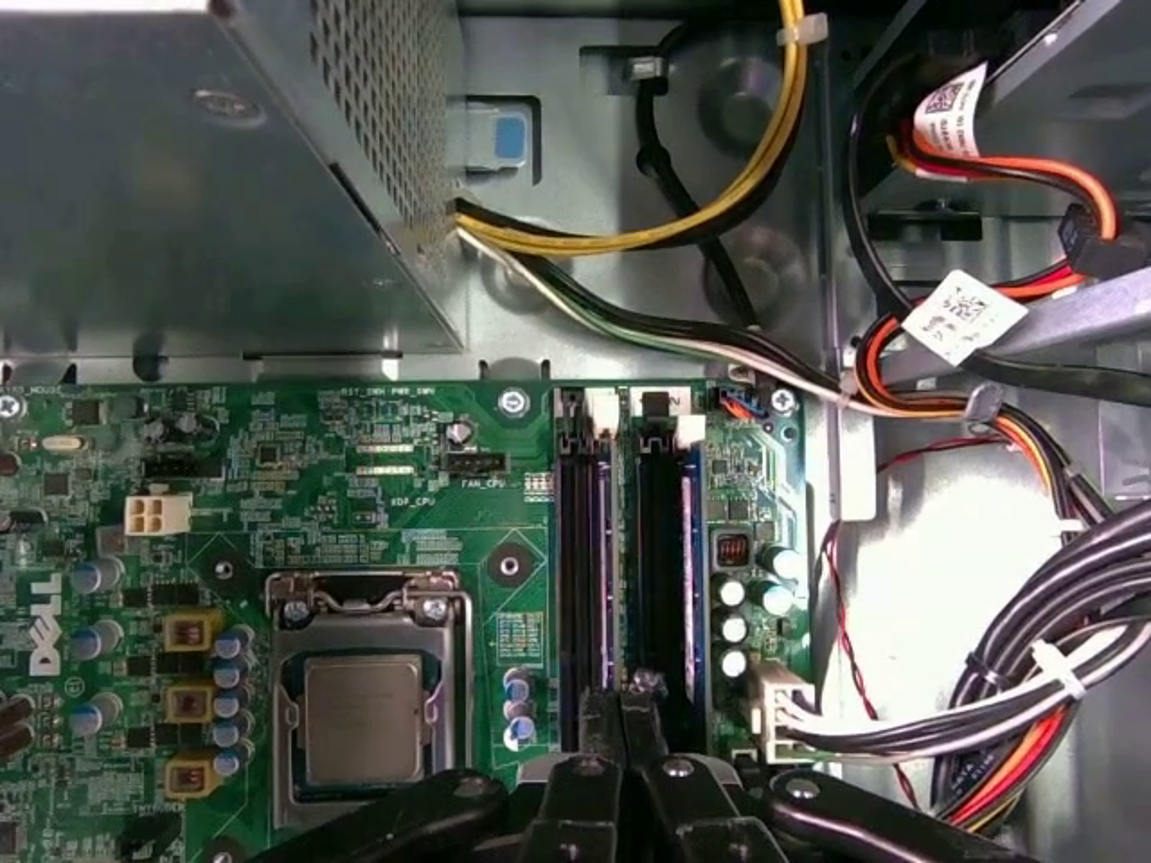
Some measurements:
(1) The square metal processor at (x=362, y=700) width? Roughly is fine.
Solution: 30 mm
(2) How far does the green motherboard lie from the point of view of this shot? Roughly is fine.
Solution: 184 mm
